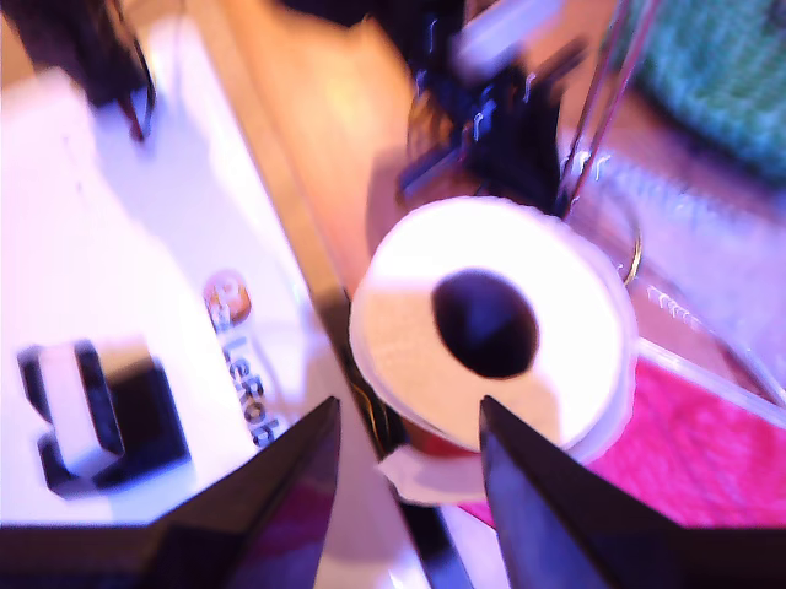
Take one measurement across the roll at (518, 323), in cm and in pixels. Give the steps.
Real span ≈ 10.7 cm
Endpoints: (350, 323), (636, 323)
Span in pixels = 636 − 350 = 286 px
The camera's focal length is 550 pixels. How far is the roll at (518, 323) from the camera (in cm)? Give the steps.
Distance = focal length × real span / span in pixels = 550 × 10.7 / 286 = 20.6 cm
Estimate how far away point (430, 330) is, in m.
0.204
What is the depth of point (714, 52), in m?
0.439
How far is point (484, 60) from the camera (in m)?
0.327
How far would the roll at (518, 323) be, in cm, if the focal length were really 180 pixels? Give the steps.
Distance = focal length × real span / span in pixels = 180 × 10.7 / 286 = 6.7 cm
